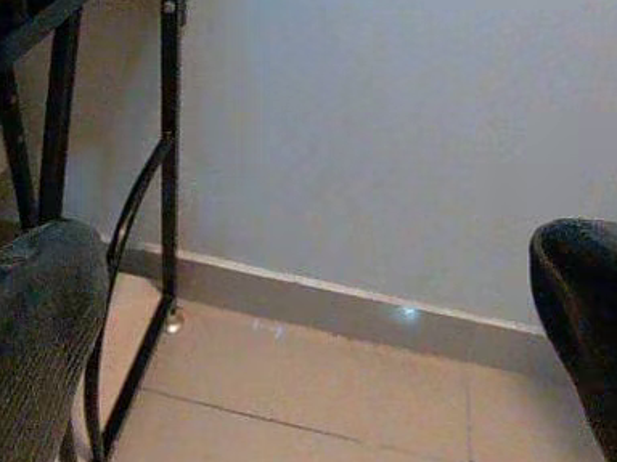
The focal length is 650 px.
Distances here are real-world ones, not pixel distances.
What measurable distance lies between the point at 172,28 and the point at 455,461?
0.684m

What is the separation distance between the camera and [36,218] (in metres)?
0.547

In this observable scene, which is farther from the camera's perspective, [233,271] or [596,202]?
[233,271]

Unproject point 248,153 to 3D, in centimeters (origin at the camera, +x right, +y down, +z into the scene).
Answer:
(-8.2, -10.4, 87.1)

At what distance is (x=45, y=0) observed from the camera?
42.4 cm

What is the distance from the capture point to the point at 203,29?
0.770 metres

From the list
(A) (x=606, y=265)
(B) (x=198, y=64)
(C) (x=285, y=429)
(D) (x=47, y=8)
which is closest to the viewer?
(A) (x=606, y=265)

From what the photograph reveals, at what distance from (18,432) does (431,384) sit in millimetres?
1011

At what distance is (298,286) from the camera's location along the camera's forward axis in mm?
1018

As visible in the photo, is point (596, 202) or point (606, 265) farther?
point (596, 202)

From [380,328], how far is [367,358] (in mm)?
55

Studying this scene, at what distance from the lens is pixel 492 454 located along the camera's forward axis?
948mm

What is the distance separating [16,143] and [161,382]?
1.911 feet

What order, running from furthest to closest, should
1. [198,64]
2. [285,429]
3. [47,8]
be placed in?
[285,429] → [198,64] → [47,8]

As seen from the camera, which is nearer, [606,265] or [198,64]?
[606,265]

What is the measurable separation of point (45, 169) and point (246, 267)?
52.0 centimetres

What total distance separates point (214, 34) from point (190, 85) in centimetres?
7.9

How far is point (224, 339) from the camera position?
1.067 metres

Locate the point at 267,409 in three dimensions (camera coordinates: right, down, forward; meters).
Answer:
(-0.062, 0.260, 0.972)

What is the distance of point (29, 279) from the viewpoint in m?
0.075

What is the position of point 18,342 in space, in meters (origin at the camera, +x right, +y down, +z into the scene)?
(-0.030, 0.012, 0.068)

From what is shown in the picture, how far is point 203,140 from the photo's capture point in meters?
0.868

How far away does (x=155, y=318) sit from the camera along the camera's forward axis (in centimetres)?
98.6
